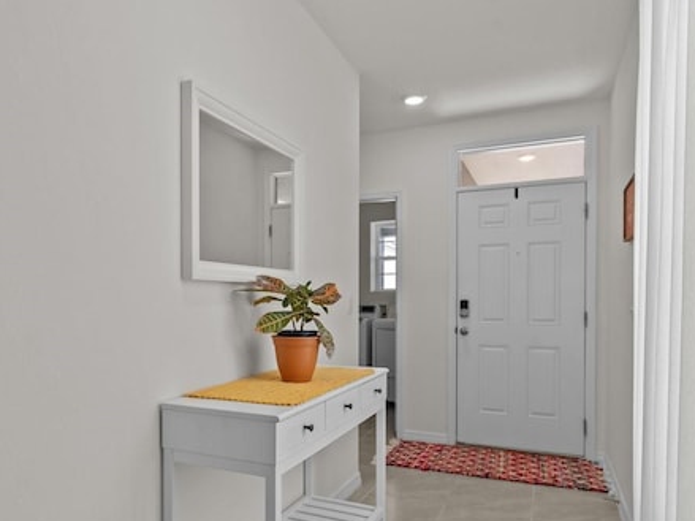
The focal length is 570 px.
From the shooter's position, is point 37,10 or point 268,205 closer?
point 37,10

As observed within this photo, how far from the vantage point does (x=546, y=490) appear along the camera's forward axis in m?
3.46

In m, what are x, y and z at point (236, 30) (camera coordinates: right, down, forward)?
(-0.43, -0.88, 2.24)

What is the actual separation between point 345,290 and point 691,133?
91.9 inches

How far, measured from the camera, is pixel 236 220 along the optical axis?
217 centimetres

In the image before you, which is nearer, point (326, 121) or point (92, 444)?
point (92, 444)

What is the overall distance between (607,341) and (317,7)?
290 cm

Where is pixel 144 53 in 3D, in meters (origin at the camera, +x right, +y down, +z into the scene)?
(-0.60, -0.61, 1.70)

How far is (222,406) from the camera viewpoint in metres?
1.68

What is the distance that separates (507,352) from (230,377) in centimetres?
284

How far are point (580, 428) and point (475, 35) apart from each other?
9.11ft

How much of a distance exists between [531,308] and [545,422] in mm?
846

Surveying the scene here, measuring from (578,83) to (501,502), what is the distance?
8.78 feet

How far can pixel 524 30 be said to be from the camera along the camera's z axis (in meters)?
3.18

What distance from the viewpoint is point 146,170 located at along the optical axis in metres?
1.68

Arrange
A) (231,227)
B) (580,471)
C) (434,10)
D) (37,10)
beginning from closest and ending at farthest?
(37,10), (231,227), (434,10), (580,471)

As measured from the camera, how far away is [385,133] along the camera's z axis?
4820 millimetres

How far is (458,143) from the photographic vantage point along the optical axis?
456 cm

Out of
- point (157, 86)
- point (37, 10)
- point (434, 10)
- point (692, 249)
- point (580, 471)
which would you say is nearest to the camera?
point (692, 249)

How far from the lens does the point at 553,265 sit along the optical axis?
4320 mm

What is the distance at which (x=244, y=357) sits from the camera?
2211mm

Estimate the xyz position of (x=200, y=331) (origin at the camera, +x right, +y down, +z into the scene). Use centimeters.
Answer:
(-51, 25, 192)

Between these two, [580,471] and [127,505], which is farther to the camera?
[580,471]
